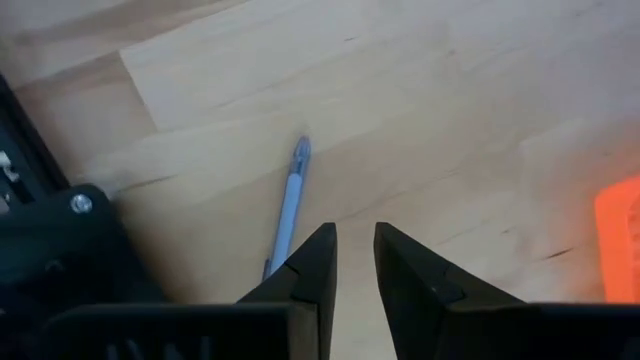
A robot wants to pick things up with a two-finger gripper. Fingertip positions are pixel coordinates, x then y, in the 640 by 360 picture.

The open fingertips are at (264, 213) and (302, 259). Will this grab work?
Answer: No

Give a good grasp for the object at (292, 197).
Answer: [[263, 203], [315, 212]]

